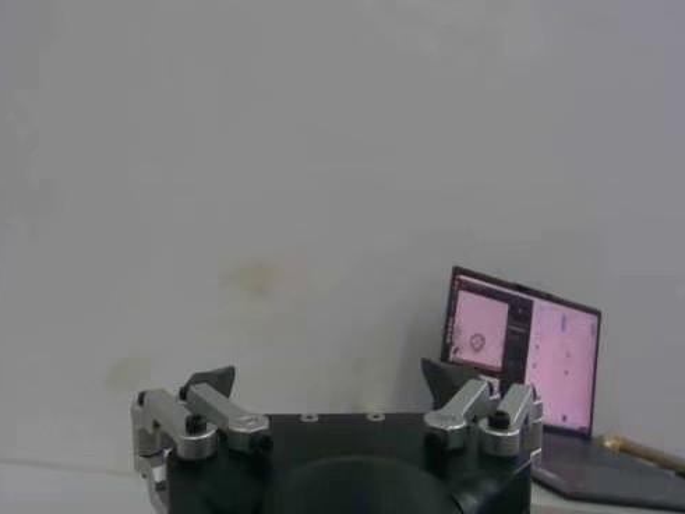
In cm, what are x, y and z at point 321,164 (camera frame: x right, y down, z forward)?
(-3.7, -15.5, 77.5)

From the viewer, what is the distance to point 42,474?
1.871 ft

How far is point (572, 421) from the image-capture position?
84.6cm

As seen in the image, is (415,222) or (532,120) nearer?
(415,222)

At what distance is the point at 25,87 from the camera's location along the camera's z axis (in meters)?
0.621

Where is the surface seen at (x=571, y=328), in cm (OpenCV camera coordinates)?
(42.1, 13.3, 87.4)

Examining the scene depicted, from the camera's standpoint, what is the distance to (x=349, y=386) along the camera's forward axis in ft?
2.579

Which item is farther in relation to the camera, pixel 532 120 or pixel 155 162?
pixel 532 120

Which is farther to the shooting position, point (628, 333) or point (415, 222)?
point (628, 333)

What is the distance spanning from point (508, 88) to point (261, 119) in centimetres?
49.9

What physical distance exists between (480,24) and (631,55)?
1.256 ft

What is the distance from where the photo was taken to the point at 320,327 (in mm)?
768

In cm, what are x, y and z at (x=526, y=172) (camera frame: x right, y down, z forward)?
(36.1, -16.6, 93.4)

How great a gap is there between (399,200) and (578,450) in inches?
19.28

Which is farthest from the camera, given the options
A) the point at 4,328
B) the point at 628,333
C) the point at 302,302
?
the point at 628,333

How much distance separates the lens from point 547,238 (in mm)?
950

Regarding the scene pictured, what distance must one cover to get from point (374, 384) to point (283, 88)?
0.523 metres

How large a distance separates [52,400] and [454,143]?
0.785 metres

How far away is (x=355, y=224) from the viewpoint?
796 millimetres

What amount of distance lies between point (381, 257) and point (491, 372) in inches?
10.51

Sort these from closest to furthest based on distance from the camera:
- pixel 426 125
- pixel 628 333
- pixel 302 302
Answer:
pixel 302 302 → pixel 426 125 → pixel 628 333

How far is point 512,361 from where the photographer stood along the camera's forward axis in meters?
0.809

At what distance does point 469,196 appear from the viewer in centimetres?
88.5
